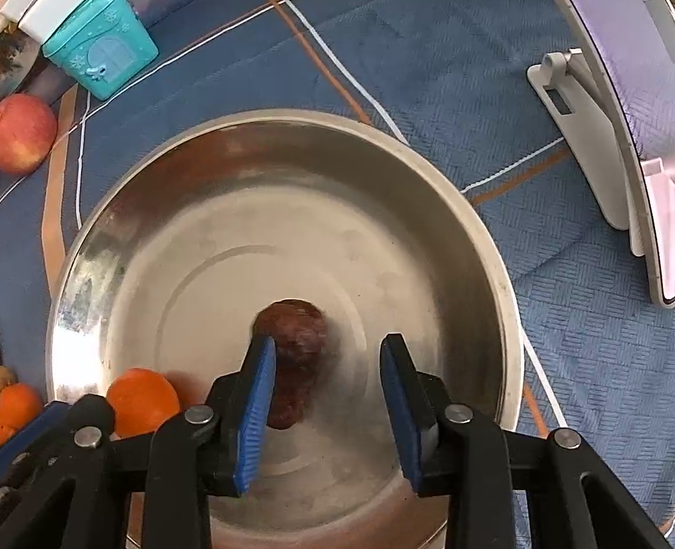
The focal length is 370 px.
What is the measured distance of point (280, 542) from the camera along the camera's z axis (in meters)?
0.140

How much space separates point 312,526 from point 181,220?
17.4cm

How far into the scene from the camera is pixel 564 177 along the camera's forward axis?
0.524ft

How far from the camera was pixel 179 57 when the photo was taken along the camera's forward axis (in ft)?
0.794

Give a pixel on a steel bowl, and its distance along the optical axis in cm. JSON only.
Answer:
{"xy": [205, 173], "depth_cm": 18.5}

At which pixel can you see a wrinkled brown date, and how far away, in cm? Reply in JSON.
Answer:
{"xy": [293, 348], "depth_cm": 13.5}

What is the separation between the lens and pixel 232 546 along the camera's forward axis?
13.8 cm

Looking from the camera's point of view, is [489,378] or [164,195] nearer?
[489,378]

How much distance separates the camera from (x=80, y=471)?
0.056 meters

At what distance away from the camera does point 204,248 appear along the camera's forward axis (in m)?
0.190

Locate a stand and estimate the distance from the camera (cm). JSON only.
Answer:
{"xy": [593, 148], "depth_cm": 15.4}

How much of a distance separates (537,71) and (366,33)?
0.373 ft

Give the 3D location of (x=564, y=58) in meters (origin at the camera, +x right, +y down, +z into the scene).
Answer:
(0.131, -0.119, 0.155)

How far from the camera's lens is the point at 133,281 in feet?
0.631

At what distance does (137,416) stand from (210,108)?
0.185 metres

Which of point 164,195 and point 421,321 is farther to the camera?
point 164,195

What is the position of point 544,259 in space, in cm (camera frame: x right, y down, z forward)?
(9.6, -0.5, 15.3)

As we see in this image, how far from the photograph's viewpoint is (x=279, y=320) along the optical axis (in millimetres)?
138

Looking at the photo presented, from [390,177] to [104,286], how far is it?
0.169m

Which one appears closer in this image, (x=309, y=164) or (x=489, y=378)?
(x=489, y=378)
